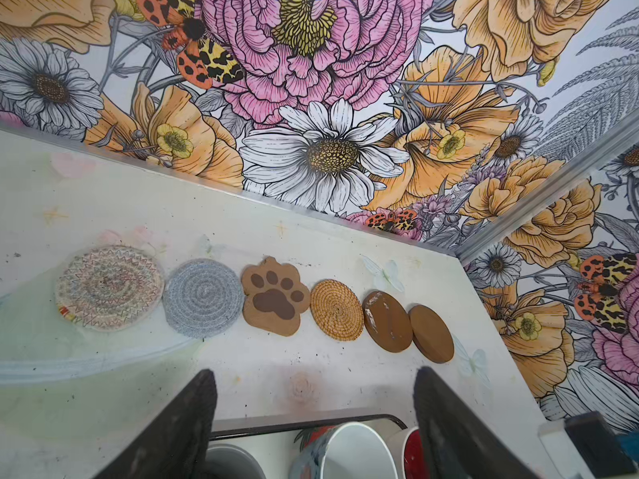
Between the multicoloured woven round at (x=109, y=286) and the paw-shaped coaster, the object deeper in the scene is the paw-shaped coaster.
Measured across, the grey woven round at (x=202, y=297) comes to eleven centimetres.
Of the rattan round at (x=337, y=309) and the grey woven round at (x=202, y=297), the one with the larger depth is the rattan round.
